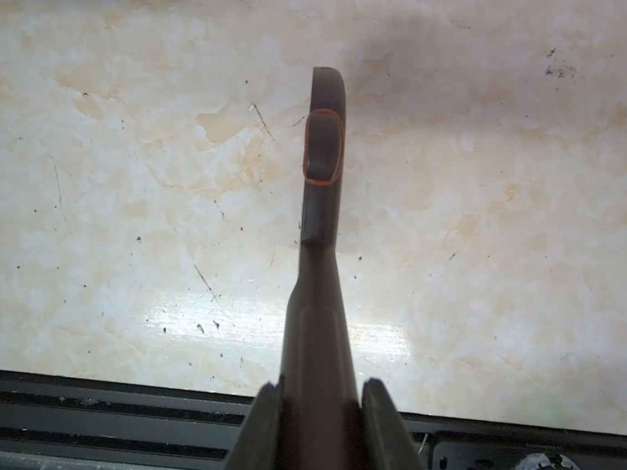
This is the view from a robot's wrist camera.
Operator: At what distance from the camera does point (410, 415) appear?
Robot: approx. 0.348 metres
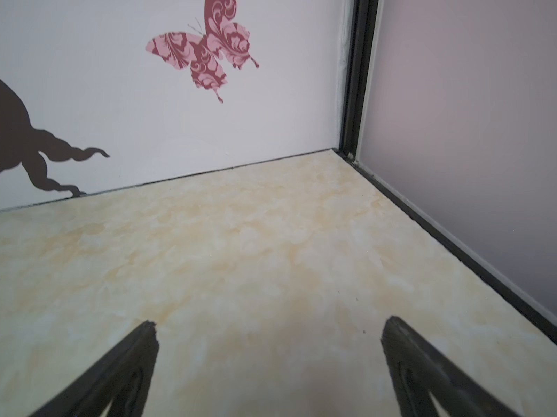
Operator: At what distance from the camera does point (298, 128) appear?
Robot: approx. 0.505 metres
